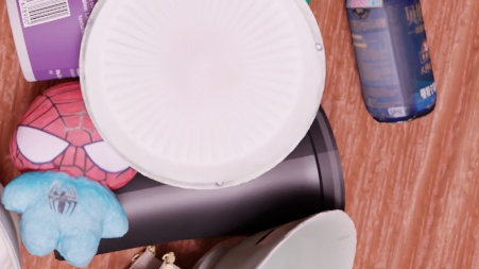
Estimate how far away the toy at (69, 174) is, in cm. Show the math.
Opposite edges: (75, 81), (75, 266)
Real size across the line of sight ≈ 12.3 cm
Size in pixels = 266 − 81 = 185 px
Focal length ≈ 970 px
Distance = focal length × real size ÷ size in pixels = 970 × 12.3 ÷ 185 = 64.5 cm
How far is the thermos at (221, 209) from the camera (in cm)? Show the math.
Opposite edges: (98, 248), (344, 180)
Real size across the line of sight ≈ 18.8 cm
Size in pixels = √((344 − 98)² + (248 − 180)²) = 255 px
Distance = focal length × real size ÷ size in pixels = 970 × 18.8 ÷ 255 = 71.5 cm
